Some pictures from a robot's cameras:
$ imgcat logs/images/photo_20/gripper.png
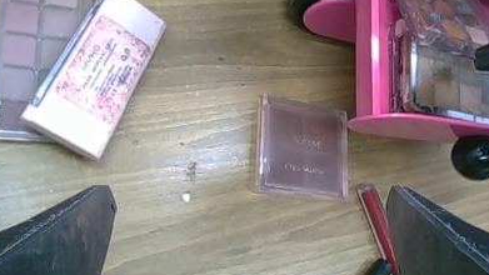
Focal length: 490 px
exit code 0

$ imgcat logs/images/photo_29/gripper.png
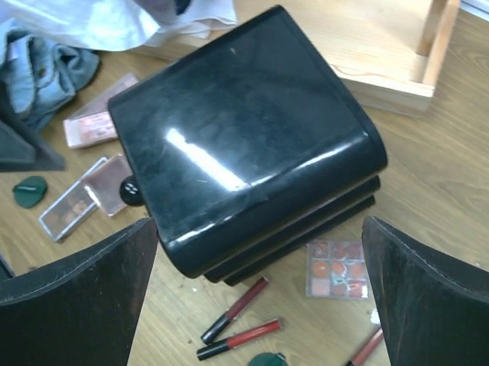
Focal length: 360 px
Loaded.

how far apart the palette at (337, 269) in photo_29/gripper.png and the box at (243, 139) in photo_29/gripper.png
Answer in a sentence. The vector from the palette at (337, 269) in photo_29/gripper.png to the box at (243, 139) in photo_29/gripper.png has a length of 0.210 metres.
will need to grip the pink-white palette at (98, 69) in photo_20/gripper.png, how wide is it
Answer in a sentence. To grasp the pink-white palette at (98, 69) in photo_20/gripper.png, the gripper must open about 0.044 metres.
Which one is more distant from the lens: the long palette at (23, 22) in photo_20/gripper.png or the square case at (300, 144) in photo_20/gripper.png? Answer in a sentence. Of the long palette at (23, 22) in photo_20/gripper.png and the square case at (300, 144) in photo_20/gripper.png, the one with the larger depth is the square case.
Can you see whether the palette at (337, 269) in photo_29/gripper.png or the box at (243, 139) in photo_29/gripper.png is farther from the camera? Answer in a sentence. Checking the palette at (337, 269) in photo_29/gripper.png against the box at (243, 139) in photo_29/gripper.png, the farther from the camera turns out to be the palette.
